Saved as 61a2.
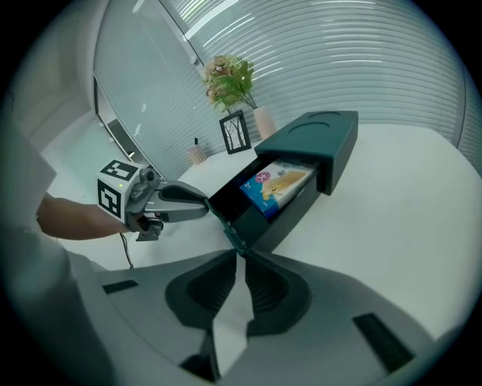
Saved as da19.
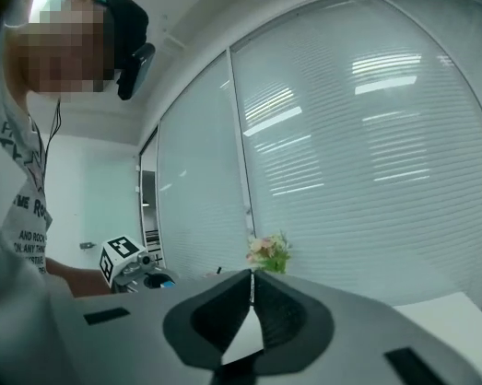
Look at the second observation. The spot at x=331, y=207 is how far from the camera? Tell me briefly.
Looks like 41.7cm.
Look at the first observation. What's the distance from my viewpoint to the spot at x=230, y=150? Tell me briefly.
Somewhere near 47.1cm.
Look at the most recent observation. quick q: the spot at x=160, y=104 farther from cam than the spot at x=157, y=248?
No.
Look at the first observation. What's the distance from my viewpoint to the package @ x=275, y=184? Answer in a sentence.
Its depth is about 17.2cm.
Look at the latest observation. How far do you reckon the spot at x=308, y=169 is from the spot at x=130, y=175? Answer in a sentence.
The distance is about 240.8cm.
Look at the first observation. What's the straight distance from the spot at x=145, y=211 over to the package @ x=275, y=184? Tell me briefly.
20.8cm
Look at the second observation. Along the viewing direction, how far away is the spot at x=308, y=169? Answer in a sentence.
It's 47.3cm away.
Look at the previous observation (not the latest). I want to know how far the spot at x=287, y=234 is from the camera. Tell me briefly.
Roughly 14.2cm.
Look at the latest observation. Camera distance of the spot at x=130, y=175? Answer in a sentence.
I'd say 186.7cm.
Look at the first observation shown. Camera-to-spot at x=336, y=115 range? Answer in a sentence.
It's about 19.1cm away.
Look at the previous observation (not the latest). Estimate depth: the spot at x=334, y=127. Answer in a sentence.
The camera is 15.2cm from the spot at x=334, y=127.
